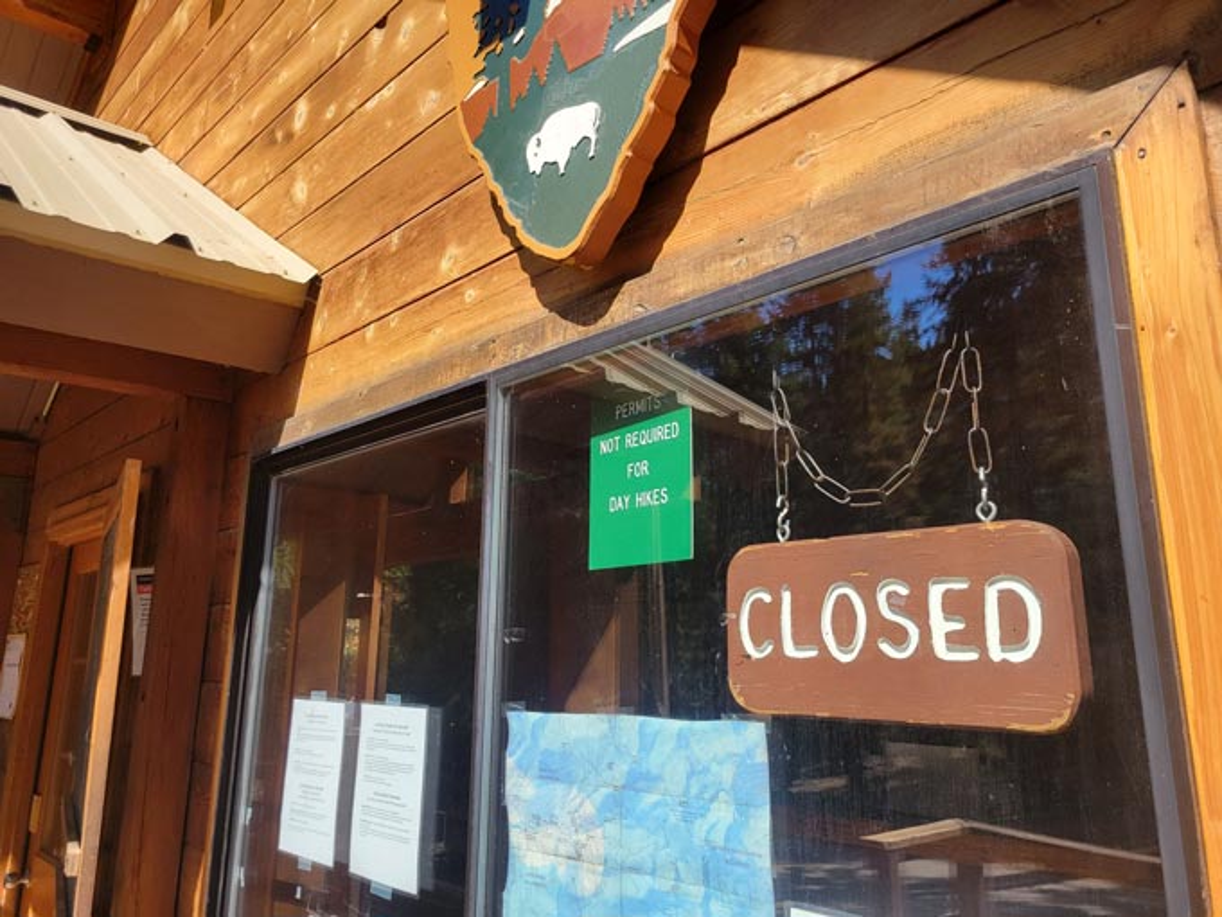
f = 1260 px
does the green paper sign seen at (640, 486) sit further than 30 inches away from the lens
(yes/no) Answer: yes
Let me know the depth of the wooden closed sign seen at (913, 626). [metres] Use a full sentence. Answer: The distance between the lens and the wooden closed sign seen at (913, 626) is 1.384 metres.
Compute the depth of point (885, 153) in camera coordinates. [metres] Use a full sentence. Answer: The distance between the lens and point (885, 153) is 1.524 metres.
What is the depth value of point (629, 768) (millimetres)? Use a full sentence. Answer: Measured from the camera, point (629, 768) is 1683 millimetres away.
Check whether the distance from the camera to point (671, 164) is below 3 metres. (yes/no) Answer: yes
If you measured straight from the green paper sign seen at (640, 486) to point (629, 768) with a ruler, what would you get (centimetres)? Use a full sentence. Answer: The green paper sign seen at (640, 486) and point (629, 768) sit about 39.5 centimetres from each other.
